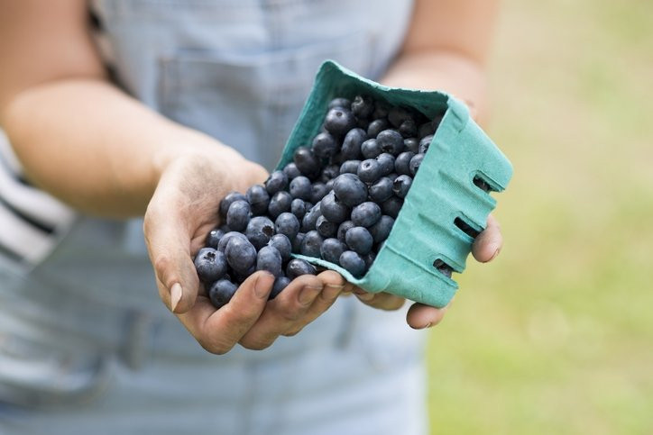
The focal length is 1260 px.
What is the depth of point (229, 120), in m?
0.784
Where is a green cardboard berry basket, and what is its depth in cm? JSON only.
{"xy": [427, 192], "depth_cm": 62.5}
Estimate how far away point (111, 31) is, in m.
0.755
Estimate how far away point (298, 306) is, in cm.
60.8
